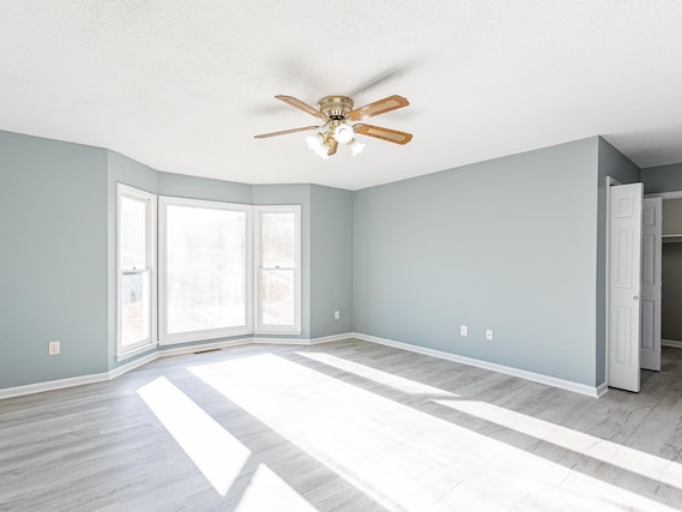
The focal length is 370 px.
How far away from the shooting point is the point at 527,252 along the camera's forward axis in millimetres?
4172

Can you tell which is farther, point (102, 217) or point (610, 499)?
point (102, 217)

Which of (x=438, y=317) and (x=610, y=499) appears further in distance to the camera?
(x=438, y=317)

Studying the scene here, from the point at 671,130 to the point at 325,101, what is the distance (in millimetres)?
3205

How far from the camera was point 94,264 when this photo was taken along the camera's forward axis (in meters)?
3.86

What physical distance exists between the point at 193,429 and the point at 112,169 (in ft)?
9.55

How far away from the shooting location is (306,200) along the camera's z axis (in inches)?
226

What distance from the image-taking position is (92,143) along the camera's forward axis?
12.3 feet

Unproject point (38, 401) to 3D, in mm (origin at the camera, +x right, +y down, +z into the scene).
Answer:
(-2774, 1331, 3319)

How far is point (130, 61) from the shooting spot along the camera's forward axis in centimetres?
221

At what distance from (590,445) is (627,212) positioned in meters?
2.37

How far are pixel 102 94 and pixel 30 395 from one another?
114 inches

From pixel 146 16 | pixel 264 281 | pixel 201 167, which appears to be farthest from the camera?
pixel 264 281

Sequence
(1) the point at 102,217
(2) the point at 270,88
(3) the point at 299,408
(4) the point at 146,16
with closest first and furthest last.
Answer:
(4) the point at 146,16 < (2) the point at 270,88 < (3) the point at 299,408 < (1) the point at 102,217

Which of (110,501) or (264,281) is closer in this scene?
(110,501)

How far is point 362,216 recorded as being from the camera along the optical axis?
6157mm

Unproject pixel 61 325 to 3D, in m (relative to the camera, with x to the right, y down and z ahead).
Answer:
(-2.83, 0.70, 3.67)

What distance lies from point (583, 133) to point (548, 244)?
1114mm

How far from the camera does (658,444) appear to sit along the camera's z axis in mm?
2711

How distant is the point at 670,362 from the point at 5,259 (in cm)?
758

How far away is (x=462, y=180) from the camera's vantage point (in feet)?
15.7

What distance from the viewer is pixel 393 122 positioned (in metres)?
3.24

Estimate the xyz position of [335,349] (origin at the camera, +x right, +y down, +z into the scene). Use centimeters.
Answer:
(-9, 135, 538)
